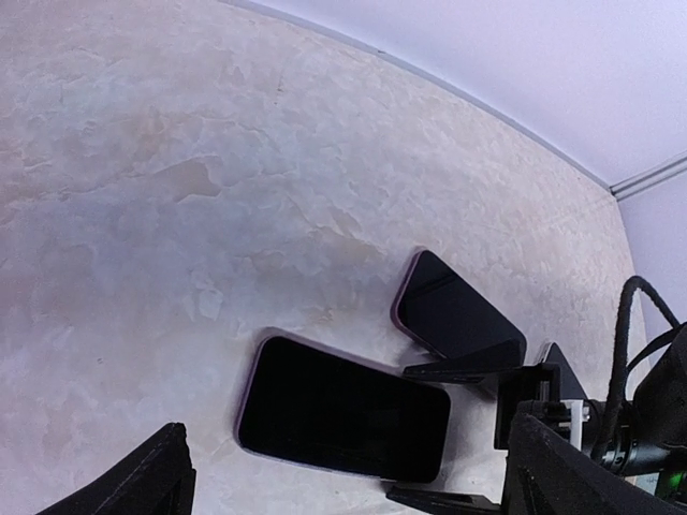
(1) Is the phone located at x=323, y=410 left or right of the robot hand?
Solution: Left.
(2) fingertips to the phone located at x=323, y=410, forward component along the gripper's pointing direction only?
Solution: Estimated 8.9 cm.
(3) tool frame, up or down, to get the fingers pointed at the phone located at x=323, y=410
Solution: Shift down.
